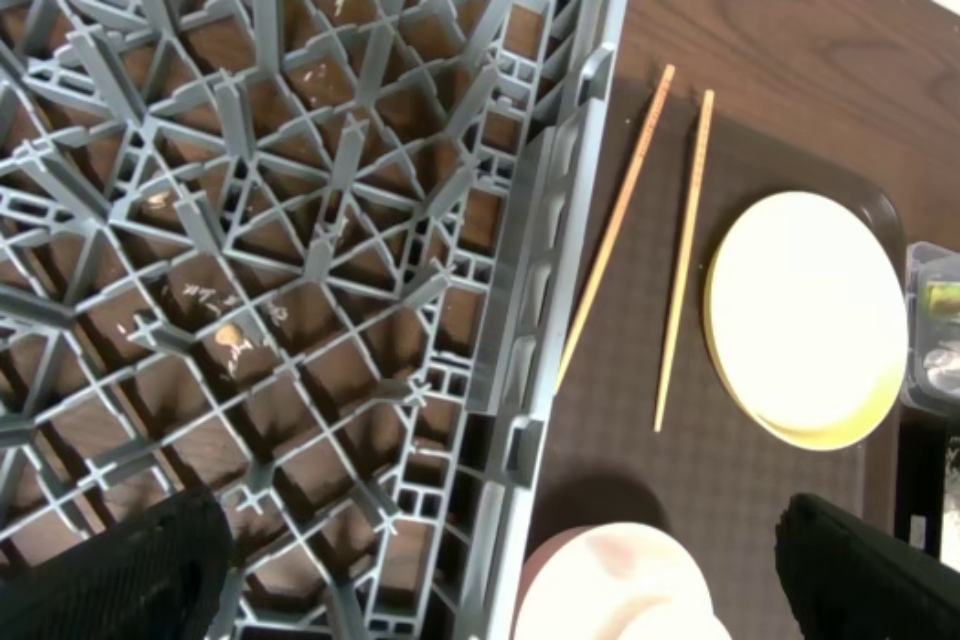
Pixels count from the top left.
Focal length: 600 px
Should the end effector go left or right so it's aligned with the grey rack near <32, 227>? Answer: left
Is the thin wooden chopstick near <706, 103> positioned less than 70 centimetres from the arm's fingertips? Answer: yes
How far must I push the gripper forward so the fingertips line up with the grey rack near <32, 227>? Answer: around 198 millimetres
